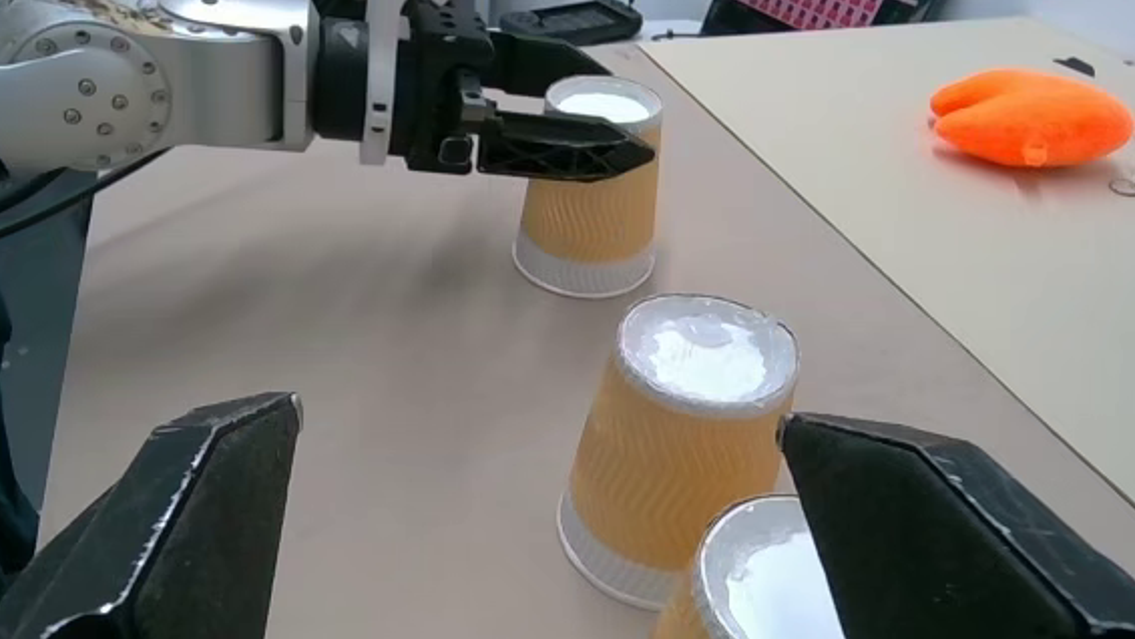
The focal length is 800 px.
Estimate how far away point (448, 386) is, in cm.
34.3
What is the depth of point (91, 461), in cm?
30.3
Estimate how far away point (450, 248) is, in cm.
42.4
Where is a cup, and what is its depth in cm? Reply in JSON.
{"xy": [677, 447], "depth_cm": 22.3}
